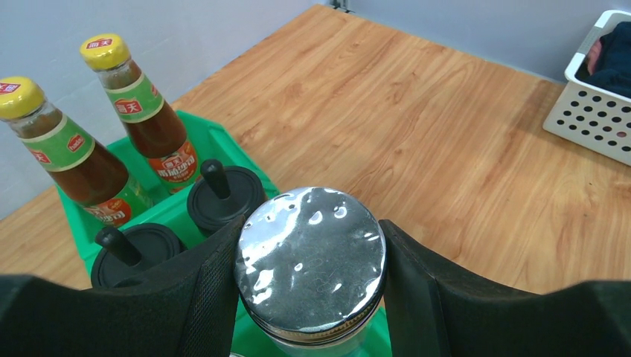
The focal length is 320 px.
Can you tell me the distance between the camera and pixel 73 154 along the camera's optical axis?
0.827 ft

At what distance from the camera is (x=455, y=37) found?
2.037ft

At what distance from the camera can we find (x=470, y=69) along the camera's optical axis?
0.52m

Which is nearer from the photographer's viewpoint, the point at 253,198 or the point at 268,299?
the point at 268,299

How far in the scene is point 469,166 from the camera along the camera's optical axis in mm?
404

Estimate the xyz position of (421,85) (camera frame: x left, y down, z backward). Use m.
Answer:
(-0.156, -0.150, -0.500)

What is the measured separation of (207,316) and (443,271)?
6.0 cm

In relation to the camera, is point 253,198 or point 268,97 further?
point 268,97

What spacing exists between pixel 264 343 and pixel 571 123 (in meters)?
0.44

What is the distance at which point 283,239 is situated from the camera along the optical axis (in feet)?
0.39

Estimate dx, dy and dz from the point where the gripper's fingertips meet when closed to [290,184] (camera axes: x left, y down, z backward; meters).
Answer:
(0.037, -0.015, -0.249)

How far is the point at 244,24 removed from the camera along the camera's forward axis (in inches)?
21.32

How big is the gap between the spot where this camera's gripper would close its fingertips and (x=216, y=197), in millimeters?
133

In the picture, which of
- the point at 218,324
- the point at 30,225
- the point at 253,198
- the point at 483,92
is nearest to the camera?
the point at 218,324

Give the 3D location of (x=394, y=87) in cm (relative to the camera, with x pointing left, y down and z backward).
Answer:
(-11.4, -14.7, -49.9)

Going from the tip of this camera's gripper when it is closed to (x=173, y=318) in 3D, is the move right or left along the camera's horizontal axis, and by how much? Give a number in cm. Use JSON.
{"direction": "left", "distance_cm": 2.4}

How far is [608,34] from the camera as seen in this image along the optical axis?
457 millimetres

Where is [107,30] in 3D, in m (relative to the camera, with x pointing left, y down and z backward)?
(0.256, -0.182, -0.380)

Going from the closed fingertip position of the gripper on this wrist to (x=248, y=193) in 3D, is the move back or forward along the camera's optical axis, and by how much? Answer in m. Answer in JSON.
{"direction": "forward", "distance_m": 0.108}

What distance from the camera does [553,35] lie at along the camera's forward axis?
1.712 feet

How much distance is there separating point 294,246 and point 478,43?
25.25 inches

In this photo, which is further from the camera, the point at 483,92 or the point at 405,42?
the point at 405,42

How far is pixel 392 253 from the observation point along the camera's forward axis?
11.7 cm

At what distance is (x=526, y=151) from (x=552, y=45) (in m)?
0.25

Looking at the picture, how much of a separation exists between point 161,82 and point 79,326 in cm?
50.4

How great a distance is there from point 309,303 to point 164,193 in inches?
13.42

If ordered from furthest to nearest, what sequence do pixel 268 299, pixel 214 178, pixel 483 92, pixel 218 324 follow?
pixel 483 92 > pixel 214 178 > pixel 268 299 > pixel 218 324
